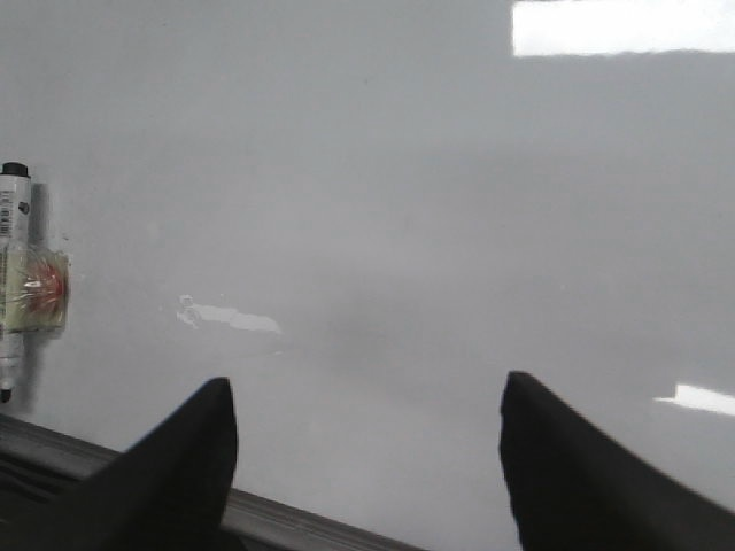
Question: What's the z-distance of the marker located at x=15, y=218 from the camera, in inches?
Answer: approx. 12.8 in

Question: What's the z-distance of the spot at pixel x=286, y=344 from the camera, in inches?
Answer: approx. 11.1 in

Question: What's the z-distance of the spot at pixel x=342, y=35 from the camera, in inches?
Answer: approx. 10.9 in

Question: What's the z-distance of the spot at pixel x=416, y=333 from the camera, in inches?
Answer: approx. 10.2 in

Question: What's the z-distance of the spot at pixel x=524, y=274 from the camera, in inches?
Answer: approx. 9.6 in

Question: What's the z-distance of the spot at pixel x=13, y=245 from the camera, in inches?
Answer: approx. 12.7 in

